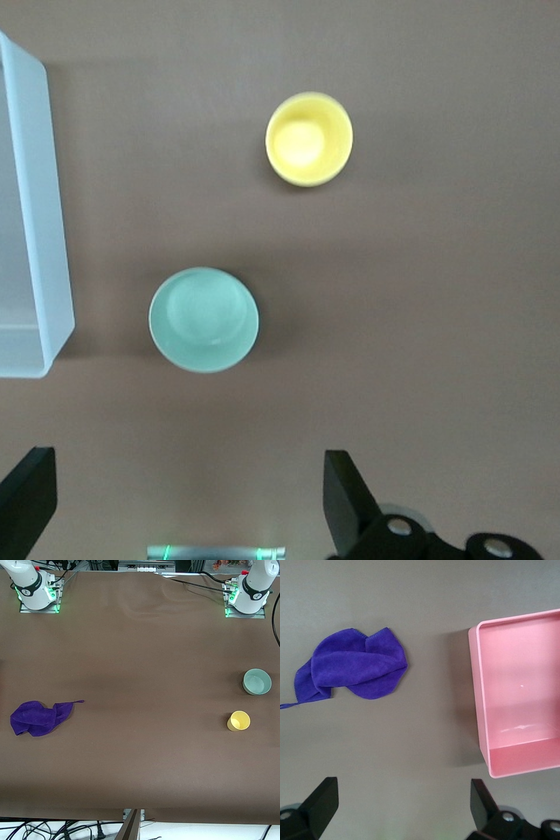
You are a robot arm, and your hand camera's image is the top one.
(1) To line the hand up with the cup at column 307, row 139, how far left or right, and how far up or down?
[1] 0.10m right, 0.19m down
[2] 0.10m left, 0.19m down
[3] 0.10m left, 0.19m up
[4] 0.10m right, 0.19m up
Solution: 4
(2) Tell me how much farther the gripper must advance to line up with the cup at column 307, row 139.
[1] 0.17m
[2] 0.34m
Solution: 2
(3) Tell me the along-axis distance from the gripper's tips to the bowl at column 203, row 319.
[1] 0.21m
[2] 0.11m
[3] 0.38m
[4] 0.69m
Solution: 3
